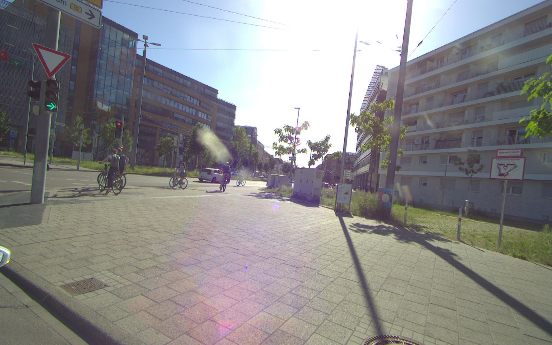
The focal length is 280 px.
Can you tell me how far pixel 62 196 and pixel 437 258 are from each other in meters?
11.1

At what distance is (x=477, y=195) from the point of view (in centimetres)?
3374

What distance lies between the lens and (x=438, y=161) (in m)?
38.7

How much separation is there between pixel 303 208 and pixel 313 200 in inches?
149

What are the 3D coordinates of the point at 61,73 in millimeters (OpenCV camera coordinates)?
(-5824, -2772, 7651)

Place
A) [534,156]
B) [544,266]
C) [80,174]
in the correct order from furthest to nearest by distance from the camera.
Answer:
1. [534,156]
2. [80,174]
3. [544,266]

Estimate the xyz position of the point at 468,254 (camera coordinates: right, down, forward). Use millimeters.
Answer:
(4389, 1644, 6521)

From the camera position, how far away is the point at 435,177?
39383mm

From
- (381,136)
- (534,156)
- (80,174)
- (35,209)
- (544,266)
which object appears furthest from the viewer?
(534,156)

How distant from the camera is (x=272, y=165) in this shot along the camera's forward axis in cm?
6866

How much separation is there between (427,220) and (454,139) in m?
29.9

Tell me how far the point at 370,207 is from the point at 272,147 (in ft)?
45.7

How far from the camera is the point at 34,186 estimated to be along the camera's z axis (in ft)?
37.0

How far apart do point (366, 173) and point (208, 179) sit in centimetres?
4291

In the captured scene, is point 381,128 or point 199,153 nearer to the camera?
point 381,128

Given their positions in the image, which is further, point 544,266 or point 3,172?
point 3,172

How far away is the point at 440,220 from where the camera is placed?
14385 mm

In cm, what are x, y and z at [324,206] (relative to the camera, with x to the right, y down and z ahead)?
(236, 128, 1414)

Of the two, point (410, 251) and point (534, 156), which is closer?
point (410, 251)

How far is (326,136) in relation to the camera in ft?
103

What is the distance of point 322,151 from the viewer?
3272cm

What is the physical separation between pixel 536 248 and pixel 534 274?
308cm

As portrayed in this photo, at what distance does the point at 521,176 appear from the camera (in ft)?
24.4
